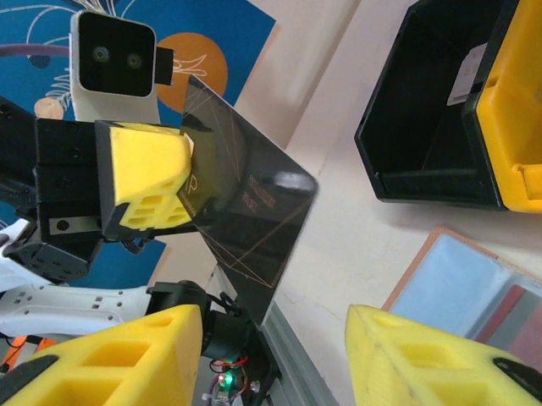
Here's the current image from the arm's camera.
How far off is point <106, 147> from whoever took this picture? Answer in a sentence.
Point <106, 147> sits about 15.0 cm away.
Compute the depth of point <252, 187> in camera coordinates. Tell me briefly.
Estimated at 10.0 cm.
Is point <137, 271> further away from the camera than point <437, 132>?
yes
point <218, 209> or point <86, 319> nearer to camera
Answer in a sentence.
Point <218, 209> is closest.
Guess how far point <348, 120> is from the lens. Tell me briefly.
50.4 cm from the camera.
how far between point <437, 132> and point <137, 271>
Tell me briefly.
Estimated: 65.2 cm.
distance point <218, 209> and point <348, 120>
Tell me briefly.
About 43.0 cm, straight-line.
